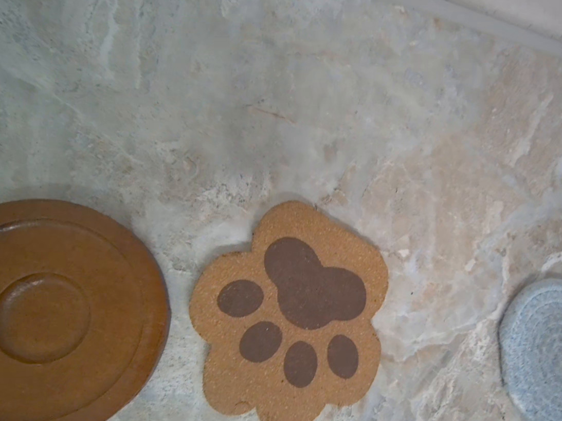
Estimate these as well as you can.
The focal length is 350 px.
[request] What is the distance between the camera and the brown disc at <28, 320>, in mm? Say it as you would aloud.
[reply] one hundred eighty millimetres
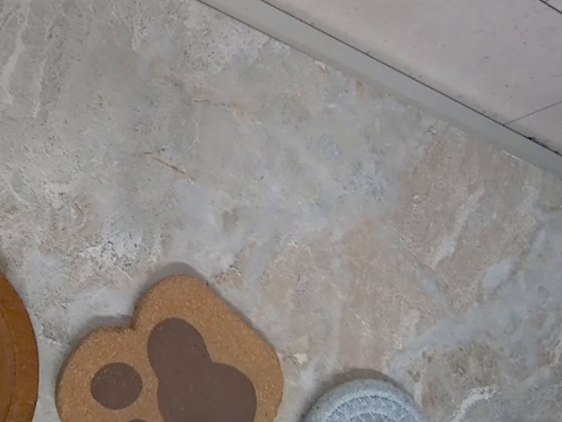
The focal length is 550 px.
[request] What is the distance between the camera and the surface at <491, 401>, in mm? Say it as you would aloud.
[reply] four hundred four millimetres
